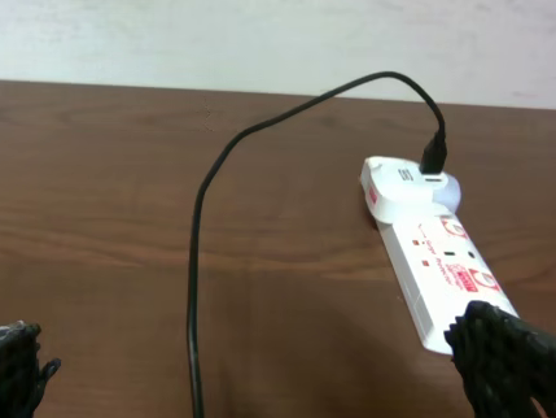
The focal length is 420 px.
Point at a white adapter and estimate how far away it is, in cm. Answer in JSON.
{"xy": [442, 271], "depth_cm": 28.3}
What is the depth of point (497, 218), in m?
0.383
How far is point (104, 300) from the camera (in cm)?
29.5
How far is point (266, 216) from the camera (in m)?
0.376
